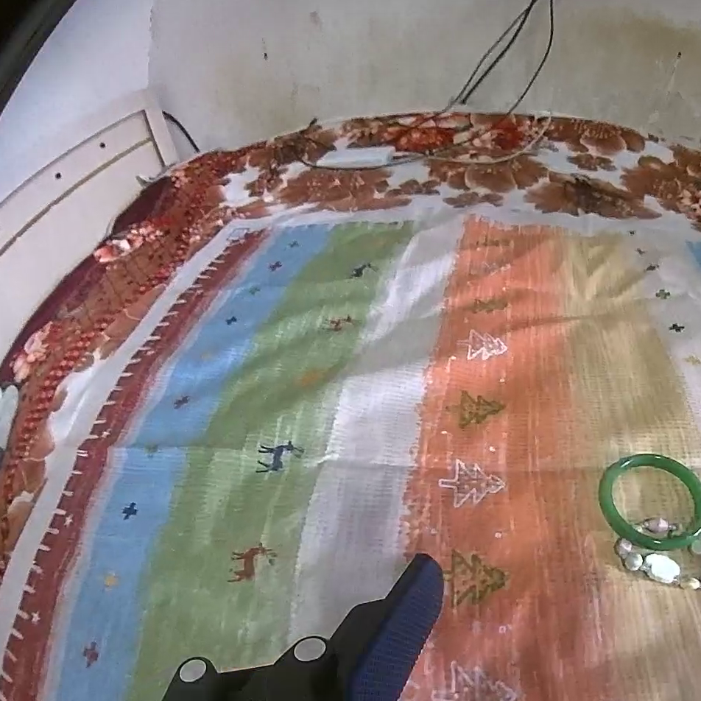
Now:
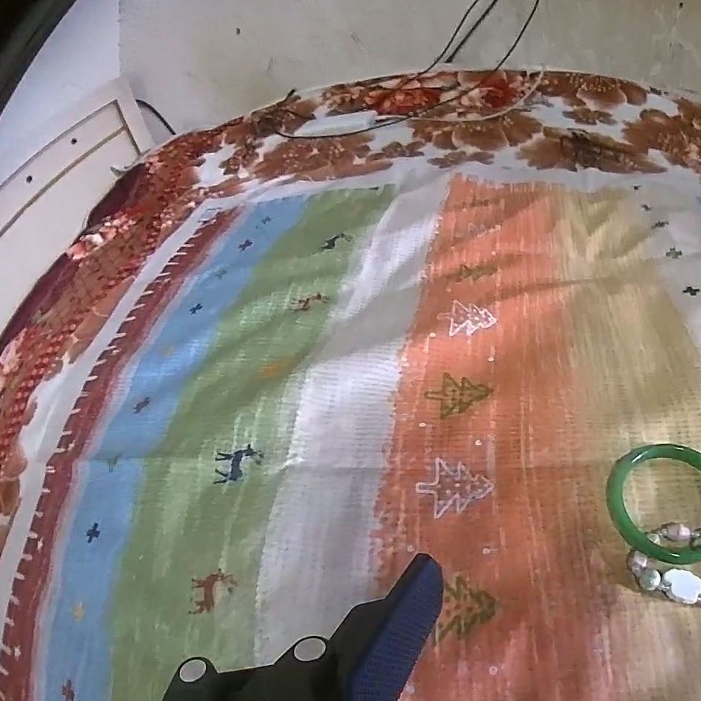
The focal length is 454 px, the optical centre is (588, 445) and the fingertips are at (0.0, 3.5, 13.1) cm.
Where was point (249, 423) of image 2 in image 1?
[291, 423]
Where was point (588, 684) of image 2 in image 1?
[581, 644]
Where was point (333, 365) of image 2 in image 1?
[366, 379]
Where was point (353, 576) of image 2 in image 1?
[384, 552]
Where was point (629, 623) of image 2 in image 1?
[616, 596]
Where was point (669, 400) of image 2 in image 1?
[653, 419]
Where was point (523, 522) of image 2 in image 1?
[529, 513]
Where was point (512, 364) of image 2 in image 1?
[520, 385]
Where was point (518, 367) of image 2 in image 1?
[525, 389]
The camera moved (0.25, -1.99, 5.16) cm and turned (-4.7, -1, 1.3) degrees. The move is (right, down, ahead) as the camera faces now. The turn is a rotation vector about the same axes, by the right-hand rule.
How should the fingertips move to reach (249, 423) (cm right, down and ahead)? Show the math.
Match in image 1: (291, 423)
Lens distortion: too large to triangulate
Depth ≈ 23.2 cm
Right of the camera ≈ -21.8 cm
Down from the camera ≈ -1.4 cm
Offset = (right, down, depth) − fingertips = (-21.8, -1.4, 23.2) − (0.0, 3.5, 13.1) = (-21.8, -4.9, 10.1) cm
Would closing now pinch that exact spot? no
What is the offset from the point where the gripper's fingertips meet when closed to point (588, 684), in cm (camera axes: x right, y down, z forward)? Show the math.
Match in image 1: (581, 644)
Lens distortion: too large to triangulate
Depth ≈ 18.7 cm
Right of the camera ≈ 0.0 cm
Down from the camera ≈ 10.9 cm
Offset = (right, down, depth) − fingertips = (0.0, 10.9, 18.7) − (0.0, 3.5, 13.1) = (0.0, 7.4, 5.6) cm
Would closing now pinch that exact spot? no
